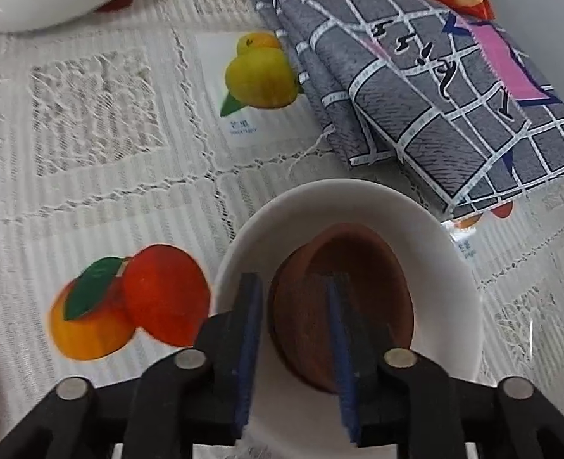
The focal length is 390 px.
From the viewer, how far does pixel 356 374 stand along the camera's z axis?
0.077 m

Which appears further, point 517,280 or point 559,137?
point 559,137

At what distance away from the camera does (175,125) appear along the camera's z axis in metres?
0.217

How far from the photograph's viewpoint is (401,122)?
0.639 feet

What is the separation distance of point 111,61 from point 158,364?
205 millimetres

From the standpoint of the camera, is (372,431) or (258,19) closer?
(372,431)

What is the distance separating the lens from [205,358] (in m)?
0.082

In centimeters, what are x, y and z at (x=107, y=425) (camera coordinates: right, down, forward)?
(-3.6, 4.2, 6.9)

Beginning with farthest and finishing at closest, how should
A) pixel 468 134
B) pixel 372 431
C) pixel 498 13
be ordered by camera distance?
pixel 498 13, pixel 468 134, pixel 372 431

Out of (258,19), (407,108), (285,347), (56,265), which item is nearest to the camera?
(285,347)

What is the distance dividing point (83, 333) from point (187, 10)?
0.760 feet

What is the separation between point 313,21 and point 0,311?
24.2 centimetres

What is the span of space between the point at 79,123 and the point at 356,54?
16.7 centimetres

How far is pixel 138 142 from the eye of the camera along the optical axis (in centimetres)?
20.6

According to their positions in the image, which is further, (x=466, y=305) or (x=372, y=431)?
(x=466, y=305)

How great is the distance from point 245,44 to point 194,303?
17.3 cm

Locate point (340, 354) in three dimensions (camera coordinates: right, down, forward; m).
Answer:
(0.014, 0.031, 0.092)

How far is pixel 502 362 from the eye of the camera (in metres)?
0.222

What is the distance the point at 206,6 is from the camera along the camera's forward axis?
260 mm

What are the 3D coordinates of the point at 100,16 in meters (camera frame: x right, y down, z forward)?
(-0.133, -0.149, 0.228)

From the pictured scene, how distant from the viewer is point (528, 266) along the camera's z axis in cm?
25.8

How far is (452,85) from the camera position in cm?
26.5

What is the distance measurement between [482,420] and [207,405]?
5.7 centimetres
